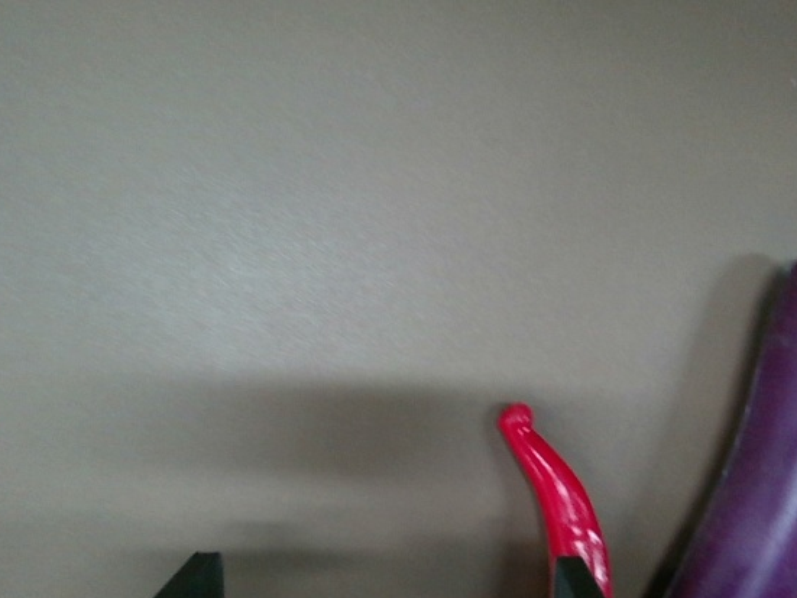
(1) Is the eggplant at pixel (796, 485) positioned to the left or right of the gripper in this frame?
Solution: Right
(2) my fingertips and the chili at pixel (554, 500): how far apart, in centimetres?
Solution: 6.4 centimetres
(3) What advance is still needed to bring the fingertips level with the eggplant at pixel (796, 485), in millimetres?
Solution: 23 millimetres
